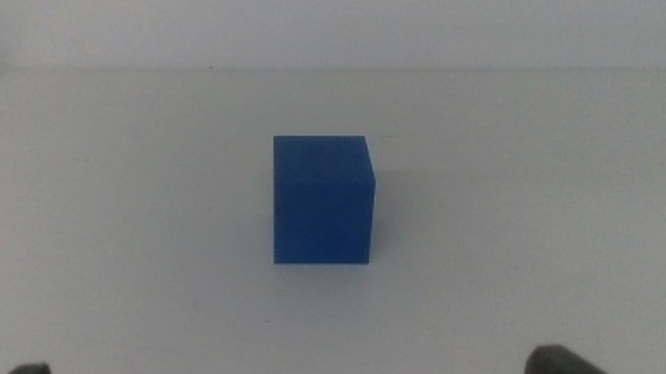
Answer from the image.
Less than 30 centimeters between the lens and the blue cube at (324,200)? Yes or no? no
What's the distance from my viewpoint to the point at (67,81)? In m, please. roughly 0.599 meters
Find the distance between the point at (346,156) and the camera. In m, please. roughly 0.392 meters
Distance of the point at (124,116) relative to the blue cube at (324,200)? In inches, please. roughly 9.2 inches
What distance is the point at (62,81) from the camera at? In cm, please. roughly 59.9 centimeters
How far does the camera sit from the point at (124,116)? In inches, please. roughly 21.5 inches
